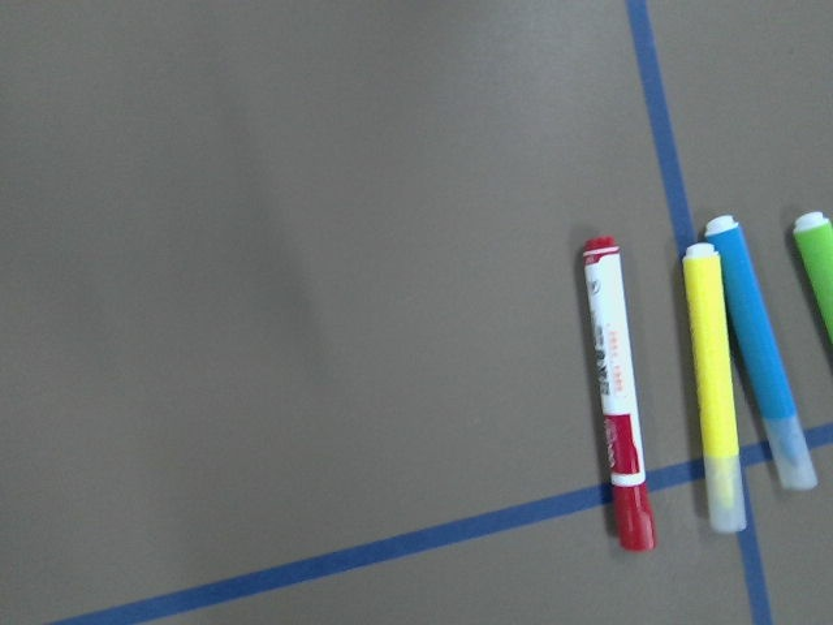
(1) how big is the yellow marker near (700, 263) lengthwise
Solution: 13.5 cm
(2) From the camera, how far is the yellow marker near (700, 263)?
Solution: 27.1 cm
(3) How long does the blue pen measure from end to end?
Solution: 13.4 cm
